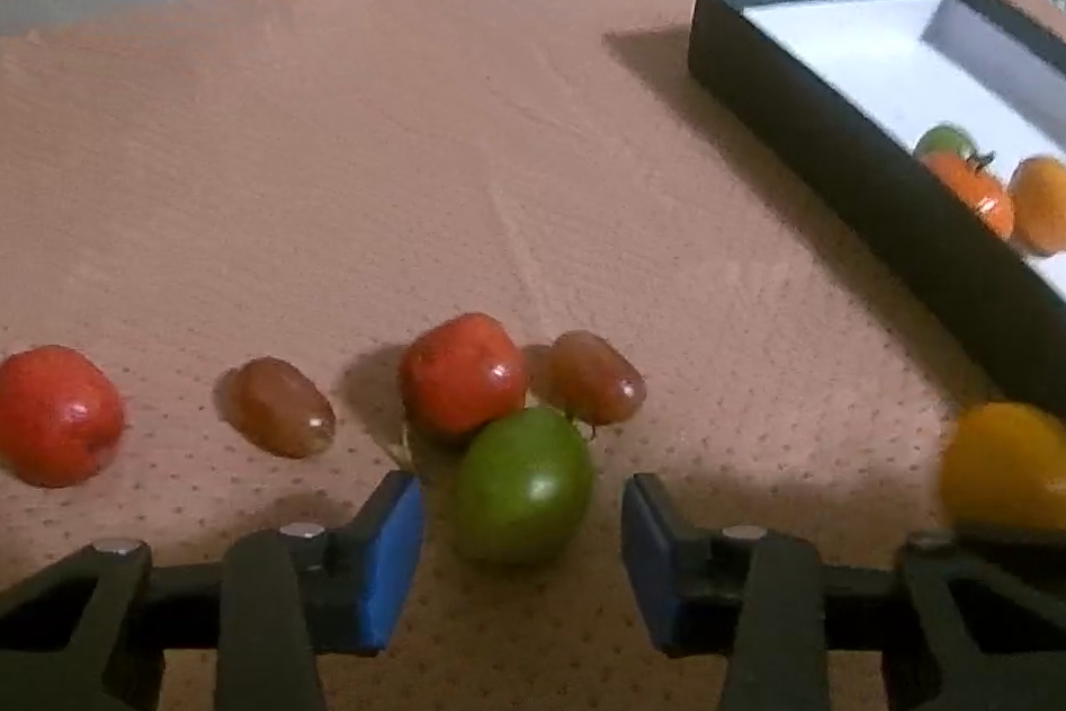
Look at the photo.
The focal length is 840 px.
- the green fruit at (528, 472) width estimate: 2.9 centimetres.
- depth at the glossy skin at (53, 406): 17.2 centimetres.
